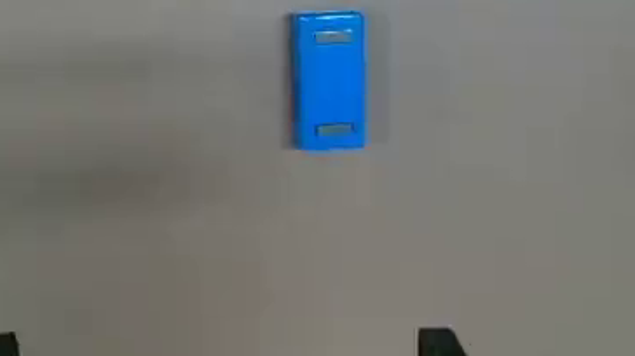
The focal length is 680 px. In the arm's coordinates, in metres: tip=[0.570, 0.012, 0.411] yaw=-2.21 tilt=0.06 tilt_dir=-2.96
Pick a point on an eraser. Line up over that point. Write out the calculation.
Eraser: at (328, 82)
Spot straight below the gripper: (231, 87)
Error right in the picture ≈ 0.075 m
Error up in the picture ≈ 0.006 m
Picture right, in the arm's axes = (cos(yaw), sin(yaw)) = (cos(-2.21), sin(-2.21)) = (-0.597, -0.803)
Picture up, in the arm's axes = (-sin(yaw), cos(yaw)) = (0.803, -0.597)
Move = error right * picture right + error up * picture up = 0.075 * (-0.597, -0.803) + 0.006 * (0.803, -0.597) = (-0.040, -0.064) m
Goal = tip + move = (0.570, 0.012) + (-0.040, -0.064) = (0.530, -0.052) m
Length of the move = sqrt((-0.040)^2 + (-0.064)^2) = 0.075 m
Lined up before moving (within 0.02 m)? 0.075 >= 0.02, so no
